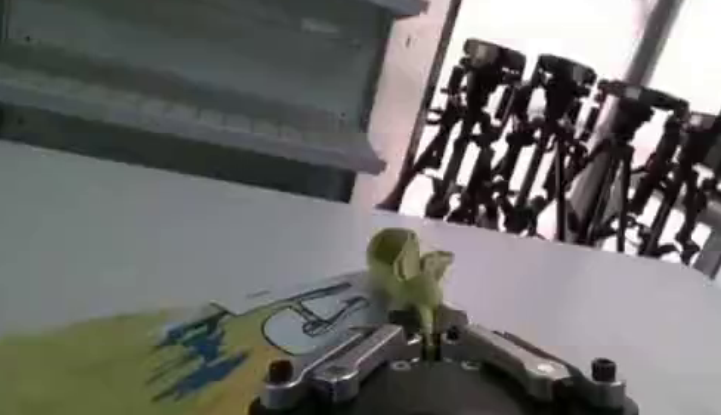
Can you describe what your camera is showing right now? My gripper is at a white surface, with a crumpled yellow-green piece of material at its fingertips, a yellow area with blue and black markings to the left, and a row of dark tripod-like stands in the bright background.
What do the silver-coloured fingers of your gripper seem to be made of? Metal
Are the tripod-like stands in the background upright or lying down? Upright
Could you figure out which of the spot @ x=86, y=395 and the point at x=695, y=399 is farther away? The point at x=695, y=399.
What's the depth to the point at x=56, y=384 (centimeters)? 26.4 cm.
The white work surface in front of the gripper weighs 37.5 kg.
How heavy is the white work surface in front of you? The white work surface weighs 37.5 kg.
